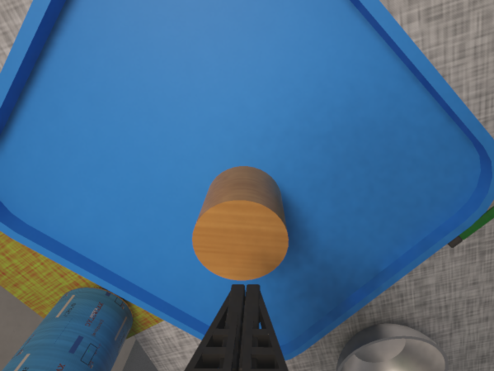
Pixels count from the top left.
> What's the forward offset of the surface at (190, 199) from the fingertips along the tool axis?
Close to 100 mm.
> I need the approach-axis distance from the fingertips to the can at (71, 346).
Around 42 mm forward.
> Robot, how far forward along the gripper's pointing direction is the bowl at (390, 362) from your fingertips?
Estimated 104 mm.
> How far does the arm still need to advance before the fingertips are even with the pencil?
Estimated 105 mm.
> Find the left/right offset of the tray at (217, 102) relative to the tips of the gripper.
Something like 24 mm to the left.
> In which direction and by how much should the end effector translate sideways to align with the can at (71, 346)?
129 mm to the left, more or less.
> Which horizontal and vertical shift centers the end effector on the surface at (23, 92)?
146 mm to the left and 73 mm up in the gripper's frame.
